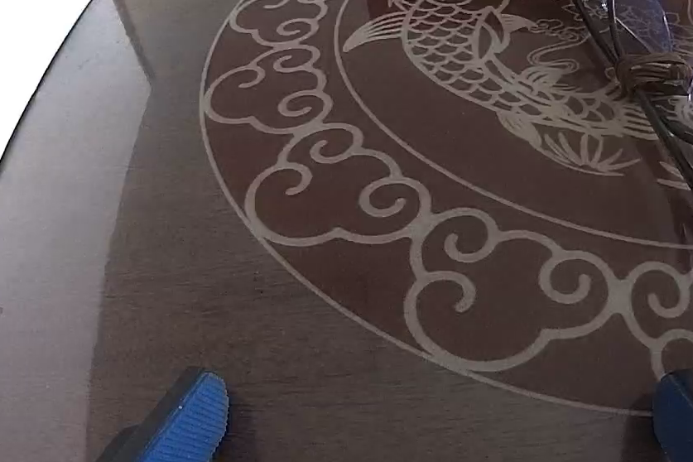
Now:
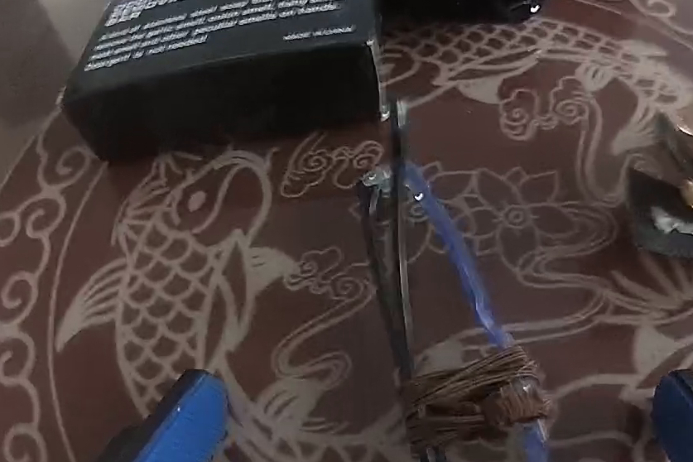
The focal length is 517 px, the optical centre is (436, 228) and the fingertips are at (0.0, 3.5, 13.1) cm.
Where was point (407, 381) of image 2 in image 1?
[621, 63]
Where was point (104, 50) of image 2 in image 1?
out of view
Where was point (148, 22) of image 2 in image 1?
out of view
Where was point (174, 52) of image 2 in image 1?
out of view
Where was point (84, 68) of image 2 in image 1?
out of view
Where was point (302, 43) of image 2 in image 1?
out of view
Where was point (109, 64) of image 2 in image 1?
out of view
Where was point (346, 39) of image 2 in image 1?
out of view
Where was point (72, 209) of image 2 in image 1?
out of view
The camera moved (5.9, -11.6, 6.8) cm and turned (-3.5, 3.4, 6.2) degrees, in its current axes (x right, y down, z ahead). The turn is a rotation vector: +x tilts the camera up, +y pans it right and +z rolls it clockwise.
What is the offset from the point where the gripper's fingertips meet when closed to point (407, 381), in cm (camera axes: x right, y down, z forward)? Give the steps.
Same point in image 1: (621, 63)
Lens distortion: too large to triangulate
Estimated depth ≈ 11.7 cm
Right of the camera = (x - centre x) × depth / focal length = (407 - 436) × 11.7 / 517 = -0.7 cm
Down from the camera = (y - centre y) × depth / focal length = (381 - 228) × 11.7 / 517 = 3.5 cm
From the fingertips = (right, down, depth) - fingertips = (-0.7, 3.5, 11.7) - (0.0, 3.5, 13.1) = (-0.7, 0.0, -1.4) cm
Between the fingers? yes
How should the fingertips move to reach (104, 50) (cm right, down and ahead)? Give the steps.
Same point in image 1: out of view, so can't triangulate
Estimated depth ≈ 14.1 cm
Right of the camera ≈ -11.2 cm
Down from the camera ≈ -6.1 cm
From the fingertips = (right, down, depth) - fingertips = (-11.2, -6.1, 14.1) - (0.0, 3.5, 13.1) = (-11.2, -9.6, 1.0) cm
Between the fingers? no
